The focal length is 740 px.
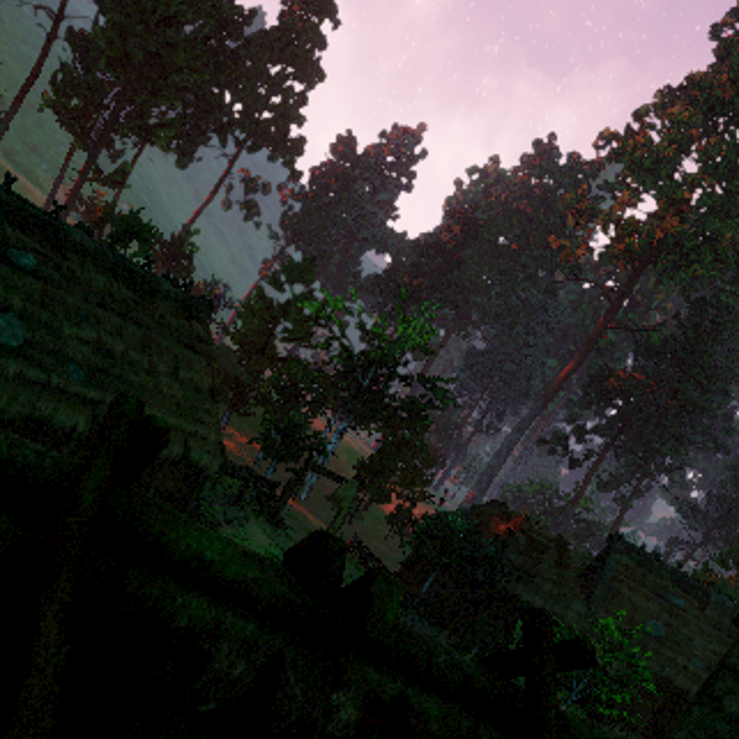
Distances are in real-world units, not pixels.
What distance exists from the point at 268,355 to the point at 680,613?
31979mm

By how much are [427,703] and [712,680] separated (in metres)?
21.3

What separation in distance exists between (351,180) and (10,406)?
62.4 meters

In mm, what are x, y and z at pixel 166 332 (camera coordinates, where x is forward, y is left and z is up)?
(24395, 6892, 1214)

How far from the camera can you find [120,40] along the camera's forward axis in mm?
53269

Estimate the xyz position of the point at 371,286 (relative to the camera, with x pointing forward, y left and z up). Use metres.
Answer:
(73.69, 0.21, 7.74)

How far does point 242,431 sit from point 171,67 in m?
27.3

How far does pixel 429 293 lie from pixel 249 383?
31421 millimetres

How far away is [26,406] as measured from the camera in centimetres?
1760

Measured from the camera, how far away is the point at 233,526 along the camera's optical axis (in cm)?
2963

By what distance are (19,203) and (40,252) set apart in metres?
1.38

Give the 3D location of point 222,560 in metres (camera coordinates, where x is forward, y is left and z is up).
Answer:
(2.96, 0.62, -0.80)

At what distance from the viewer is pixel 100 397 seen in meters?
19.9

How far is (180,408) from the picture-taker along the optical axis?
2357 centimetres

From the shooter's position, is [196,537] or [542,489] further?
[542,489]

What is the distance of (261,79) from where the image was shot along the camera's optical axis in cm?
6715

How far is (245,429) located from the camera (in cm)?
5710

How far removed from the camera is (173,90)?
58432 mm

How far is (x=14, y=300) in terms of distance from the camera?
18.2 meters
